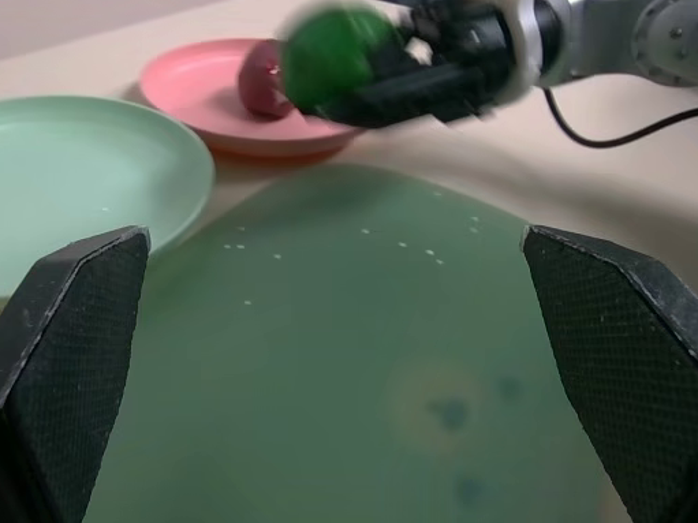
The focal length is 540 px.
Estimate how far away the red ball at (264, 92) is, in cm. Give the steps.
Real span: about 5.7 cm
Endpoints: (253, 45), (271, 121)
Span in the image = sqrt((271 - 253)^2 + (121 - 45)^2) = 78 px
Depth = focal length * real span / span in the image = 540 * 5.7 / 78 = 39.5 cm
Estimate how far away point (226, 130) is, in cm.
38.9
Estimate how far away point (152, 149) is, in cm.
35.1
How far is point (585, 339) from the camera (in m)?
0.079
